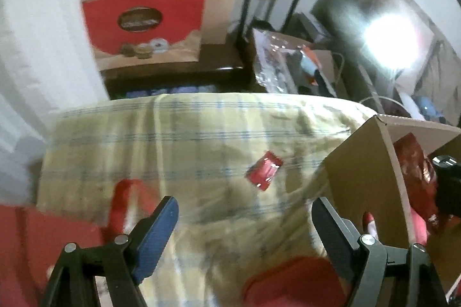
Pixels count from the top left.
If the wrist rolled 180 degrees so the camera is upside down, would the small red packet located at (264, 170) show up to the left or right of the loop handle?
a: right
b: left
b
If the small red packet located at (264, 170) is tapped gently on its left side as the camera sees it, so it shifts a bit, are the loop handle and the small red packet located at (264, 170) closer together or further apart afterwards?
a: further apart
b: closer together
a
Sharing only one half of the picture, left or right, which half would mostly leave out the cardboard box located at (358, 180)?
a: left
b: right
a
